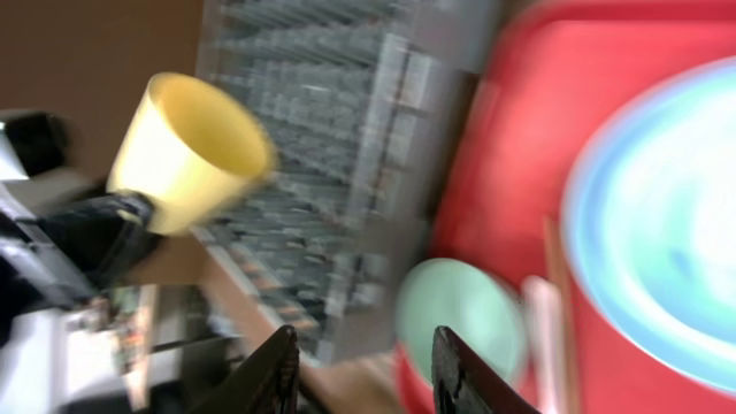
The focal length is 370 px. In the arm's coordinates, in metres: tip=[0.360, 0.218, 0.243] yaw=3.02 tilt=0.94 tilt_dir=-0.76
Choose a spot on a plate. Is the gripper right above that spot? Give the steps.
Plate: at (656, 231)
Where the gripper would land: (624, 276)
Error right in the image ~ 0.018 m
Error up in the image ~ 0.031 m
Image right, in the arm's axes = (cos(yaw), sin(yaw)) = (cos(3.02), sin(3.02)) = (-0.993, 0.121)
Image up, in the arm's axes = (-sin(yaw), cos(yaw)) = (-0.121, -0.993)
Move = error right * image right + error up * image up = 0.018 * (-0.993, 0.121) + 0.031 * (-0.121, -0.993) = (-0.022, -0.029) m
New position = tip + move = (0.360, 0.218) + (-0.022, -0.029) = (0.338, 0.189) m
Length of the move = sqrt((-0.022)**2 + (-0.029)**2) = 0.036 m
Lined up (within 0.02 m)? 0.036 >= 0.02, so no
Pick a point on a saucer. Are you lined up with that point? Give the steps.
Saucer: at (460, 316)
Where the gripper would land: (624, 276)
Error right in the image ~ -0.138 m
Error up in the image ~ -0.050 m
Image right, in the arm's axes = (cos(yaw), sin(yaw)) = (cos(3.02), sin(3.02)) = (-0.993, 0.121)
Image up, in the arm's axes = (-sin(yaw), cos(yaw)) = (-0.121, -0.993)
Move = error right * image right + error up * image up = -0.138 * (-0.993, 0.121) + (-0.050) * (-0.121, -0.993) = (0.143, 0.033) m
New position = tip + move = (0.360, 0.218) + (0.143, 0.033) = (0.503, 0.251) m
Length of the move = sqrt(0.143**2 + 0.033**2) = 0.147 m
Lined up (within 0.02 m)? 0.147 >= 0.02, so no
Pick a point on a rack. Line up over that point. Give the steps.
Rack: at (323, 138)
Where the gripper would land: (624, 276)
Error right in the image ~ -0.339 m
Error up in the image ~ 0.158 m
Image right, in the arm's axes = (cos(yaw), sin(yaw)) = (cos(3.02), sin(3.02)) = (-0.993, 0.121)
Image up, in the arm's axes = (-sin(yaw), cos(yaw)) = (-0.121, -0.993)
Move = error right * image right + error up * image up = -0.339 * (-0.993, 0.121) + 0.158 * (-0.121, -0.993) = (0.318, -0.198) m
New position = tip + move = (0.360, 0.218) + (0.318, -0.198) = (0.678, 0.020) m
Length of the move = sqrt(0.318**2 + (-0.198)**2) = 0.375 m
Lined up before moving (within 0.02 m)? 0.375 >= 0.02, so no
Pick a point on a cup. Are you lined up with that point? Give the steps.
Cup: at (190, 151)
Where the gripper would land: (624, 276)
Error right in the image ~ -0.137 m
Error up in the image ~ 0.072 m
Image right, in the arm's axes = (cos(yaw), sin(yaw)) = (cos(3.02), sin(3.02)) = (-0.993, 0.121)
Image up, in the arm's axes = (-sin(yaw), cos(yaw)) = (-0.121, -0.993)
Move = error right * image right + error up * image up = -0.137 * (-0.993, 0.121) + 0.072 * (-0.121, -0.993) = (0.127, -0.088) m
New position = tip + move = (0.360, 0.218) + (0.127, -0.088) = (0.487, 0.130) m
Length of the move = sqrt(0.127**2 + (-0.088)**2) = 0.155 m
Lined up (within 0.02 m)? 0.155 >= 0.02, so no
